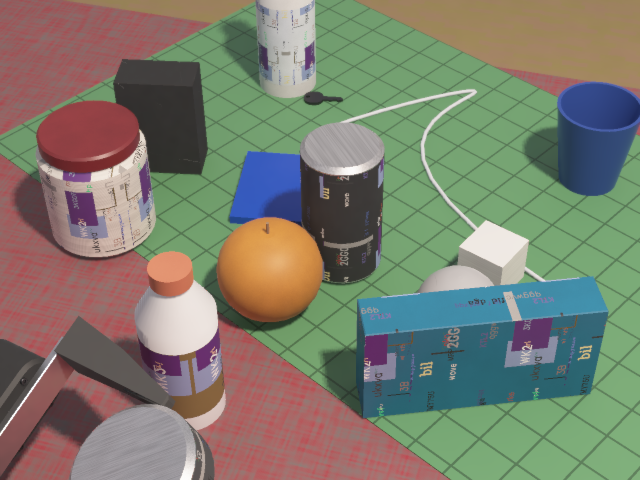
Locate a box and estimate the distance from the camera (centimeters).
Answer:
(478, 346), 80.9 centimeters

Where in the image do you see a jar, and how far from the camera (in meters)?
(95, 178), 0.918 meters

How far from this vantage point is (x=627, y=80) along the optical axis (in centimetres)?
231.6

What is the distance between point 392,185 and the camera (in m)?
1.047

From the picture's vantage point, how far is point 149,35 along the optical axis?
1.242 m

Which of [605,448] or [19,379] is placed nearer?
[19,379]

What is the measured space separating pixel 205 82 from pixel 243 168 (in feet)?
0.519

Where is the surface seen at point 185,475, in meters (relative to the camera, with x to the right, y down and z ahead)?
(-0.078, 0.136, 0.666)

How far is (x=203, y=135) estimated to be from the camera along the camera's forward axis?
106.0 cm

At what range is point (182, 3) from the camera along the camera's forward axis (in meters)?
2.557

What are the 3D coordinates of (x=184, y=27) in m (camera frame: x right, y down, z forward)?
(-0.148, -0.231, 1.253)

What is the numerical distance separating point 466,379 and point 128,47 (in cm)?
58.6

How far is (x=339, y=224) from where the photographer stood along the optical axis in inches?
35.59

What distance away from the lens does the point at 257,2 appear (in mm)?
1097

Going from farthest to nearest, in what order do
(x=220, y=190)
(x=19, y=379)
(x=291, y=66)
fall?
(x=291, y=66)
(x=220, y=190)
(x=19, y=379)

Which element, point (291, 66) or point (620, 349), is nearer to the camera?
point (620, 349)

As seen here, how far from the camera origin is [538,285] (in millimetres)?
821

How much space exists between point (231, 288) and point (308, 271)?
60 mm

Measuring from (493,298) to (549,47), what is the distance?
5.566 feet
